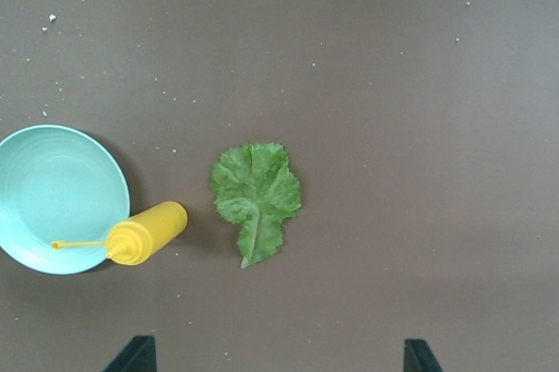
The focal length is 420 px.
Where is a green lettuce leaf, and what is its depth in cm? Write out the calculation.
Position in the image: (254, 195)
Opposite edges: (237, 147), (279, 246)
Size in pixels = √((279 − 237)² + (246 − 147)²) = 108 px
True size ≈ 14.4 cm
Depth = focal length × true size / size in pixels = 420 × 14.4 / 108 = 56.0 cm
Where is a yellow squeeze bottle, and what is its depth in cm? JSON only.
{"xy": [147, 234], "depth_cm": 44.1}
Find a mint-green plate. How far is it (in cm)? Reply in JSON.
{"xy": [46, 193], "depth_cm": 56.9}
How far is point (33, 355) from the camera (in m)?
0.608
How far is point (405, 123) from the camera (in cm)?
55.3
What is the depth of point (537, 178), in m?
0.561
